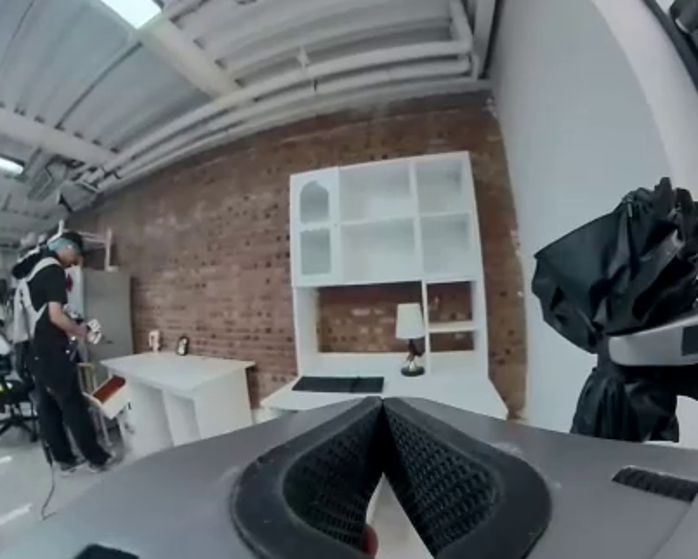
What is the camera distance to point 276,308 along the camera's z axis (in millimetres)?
1851

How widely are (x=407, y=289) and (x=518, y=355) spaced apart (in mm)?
797

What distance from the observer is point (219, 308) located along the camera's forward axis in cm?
201.3

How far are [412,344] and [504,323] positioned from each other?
58.6 cm

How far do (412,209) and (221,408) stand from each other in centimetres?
166.2

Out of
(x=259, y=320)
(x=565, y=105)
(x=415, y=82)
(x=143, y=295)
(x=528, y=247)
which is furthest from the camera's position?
(x=143, y=295)

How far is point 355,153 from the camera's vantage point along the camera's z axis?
1.694 metres

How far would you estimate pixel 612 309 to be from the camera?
15.8 centimetres

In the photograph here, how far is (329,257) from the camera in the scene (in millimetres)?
1392

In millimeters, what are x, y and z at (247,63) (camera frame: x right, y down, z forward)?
(-794, -1598, 1569)

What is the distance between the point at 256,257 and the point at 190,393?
101.3cm

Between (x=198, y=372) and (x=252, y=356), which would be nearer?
(x=198, y=372)

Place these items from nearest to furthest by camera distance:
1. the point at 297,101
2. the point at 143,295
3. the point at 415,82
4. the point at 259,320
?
the point at 415,82, the point at 297,101, the point at 259,320, the point at 143,295

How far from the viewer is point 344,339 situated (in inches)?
66.69

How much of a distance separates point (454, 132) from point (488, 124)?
24.8 centimetres

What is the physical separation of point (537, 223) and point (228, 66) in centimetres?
238.6

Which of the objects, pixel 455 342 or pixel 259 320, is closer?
pixel 455 342

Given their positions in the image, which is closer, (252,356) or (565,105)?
(565,105)

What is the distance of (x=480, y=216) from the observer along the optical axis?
4.764 feet

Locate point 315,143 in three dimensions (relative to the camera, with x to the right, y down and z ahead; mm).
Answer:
(-261, -997, 1789)

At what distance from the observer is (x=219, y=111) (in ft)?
5.686

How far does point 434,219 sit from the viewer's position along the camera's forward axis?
50.99 inches

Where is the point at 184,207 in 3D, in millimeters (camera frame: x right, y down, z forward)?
(-1507, -642, 2175)
